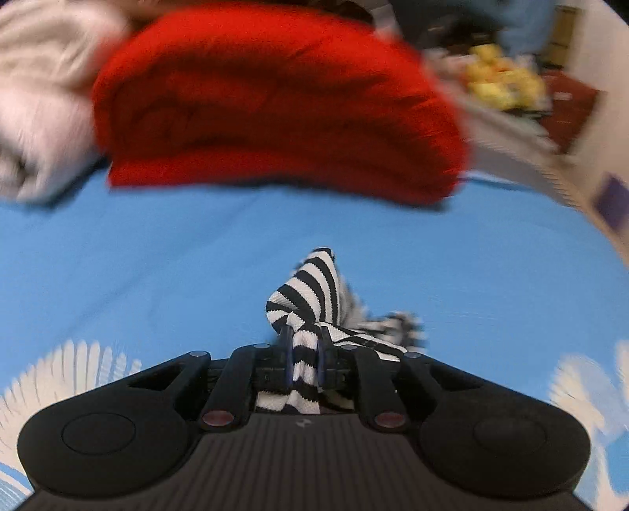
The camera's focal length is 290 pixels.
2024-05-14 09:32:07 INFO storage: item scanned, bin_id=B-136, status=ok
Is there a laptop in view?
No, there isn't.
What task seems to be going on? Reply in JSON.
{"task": "gripping and handling a piece of cloth on a bed"}
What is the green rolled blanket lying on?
The rolled blanket is red, not green, and it's lying on a blue sheet.
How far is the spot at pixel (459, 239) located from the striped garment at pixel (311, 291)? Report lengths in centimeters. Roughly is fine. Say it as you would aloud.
thirty-seven centimetres
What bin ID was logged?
The logged bin ID was B-136.
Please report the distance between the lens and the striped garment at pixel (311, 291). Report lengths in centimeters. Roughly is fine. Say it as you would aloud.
seventeen centimetres
